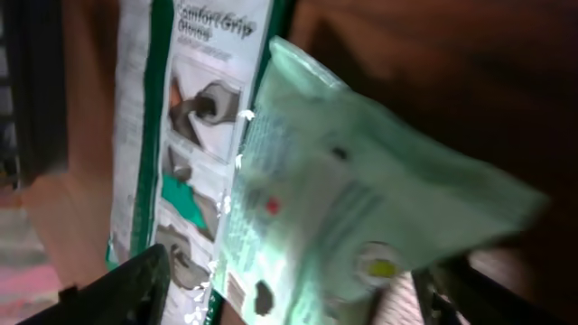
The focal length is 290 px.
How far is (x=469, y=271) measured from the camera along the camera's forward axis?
69 millimetres

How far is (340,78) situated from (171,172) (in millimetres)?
109

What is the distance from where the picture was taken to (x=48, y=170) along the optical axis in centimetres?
34.0

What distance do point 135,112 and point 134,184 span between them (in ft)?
0.163

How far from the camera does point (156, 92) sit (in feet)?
0.527

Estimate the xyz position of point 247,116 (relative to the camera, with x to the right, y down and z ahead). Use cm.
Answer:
(-1.6, -1.9, 12.3)

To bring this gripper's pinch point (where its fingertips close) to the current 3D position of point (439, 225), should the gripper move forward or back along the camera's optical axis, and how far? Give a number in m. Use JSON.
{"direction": "back", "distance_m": 0.026}

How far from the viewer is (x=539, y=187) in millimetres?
73

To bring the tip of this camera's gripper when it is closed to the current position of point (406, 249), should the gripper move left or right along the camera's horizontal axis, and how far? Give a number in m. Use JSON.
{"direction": "right", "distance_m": 0.029}

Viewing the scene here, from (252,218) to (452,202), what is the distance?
0.067 meters

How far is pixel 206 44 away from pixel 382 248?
11.1 cm

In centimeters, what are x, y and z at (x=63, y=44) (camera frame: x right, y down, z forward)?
(-22.7, -11.9, 29.6)

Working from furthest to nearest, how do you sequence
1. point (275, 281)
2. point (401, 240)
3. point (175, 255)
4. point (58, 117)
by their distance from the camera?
point (58, 117)
point (175, 255)
point (275, 281)
point (401, 240)

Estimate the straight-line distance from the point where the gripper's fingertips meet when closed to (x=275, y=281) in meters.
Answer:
0.013

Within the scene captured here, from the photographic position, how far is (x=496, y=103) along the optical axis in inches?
3.01

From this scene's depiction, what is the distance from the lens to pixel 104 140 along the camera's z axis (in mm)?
261

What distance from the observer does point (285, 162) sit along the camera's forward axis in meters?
0.094

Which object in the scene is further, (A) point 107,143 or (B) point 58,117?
(B) point 58,117

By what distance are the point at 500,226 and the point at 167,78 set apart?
15.1 cm

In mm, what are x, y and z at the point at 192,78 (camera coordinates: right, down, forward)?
(-45, -39, 139)

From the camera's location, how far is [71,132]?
0.323 metres

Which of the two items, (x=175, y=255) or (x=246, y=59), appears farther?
(x=175, y=255)

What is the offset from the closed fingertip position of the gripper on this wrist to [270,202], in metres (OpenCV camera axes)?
(-0.005, -0.021, 0.006)

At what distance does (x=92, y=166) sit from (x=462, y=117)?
32.6 cm

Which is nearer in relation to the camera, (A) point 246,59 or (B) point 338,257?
(B) point 338,257

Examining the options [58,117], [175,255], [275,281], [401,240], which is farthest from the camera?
[58,117]

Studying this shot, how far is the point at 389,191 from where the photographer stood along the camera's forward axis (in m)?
0.073
